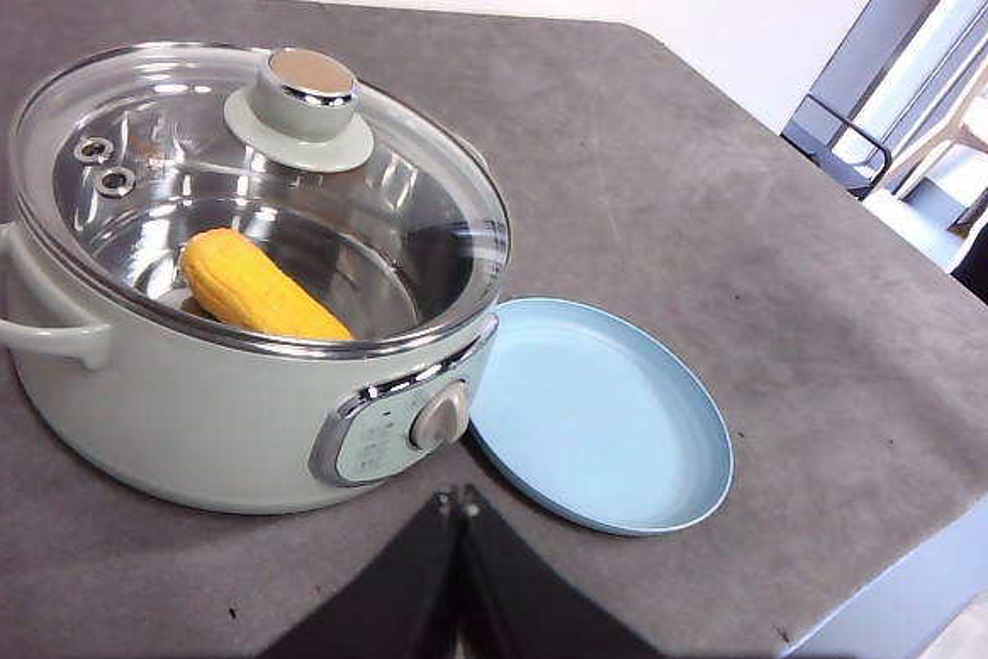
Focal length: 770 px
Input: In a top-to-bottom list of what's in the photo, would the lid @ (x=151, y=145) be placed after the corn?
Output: no
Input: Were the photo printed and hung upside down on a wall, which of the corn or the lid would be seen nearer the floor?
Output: the lid
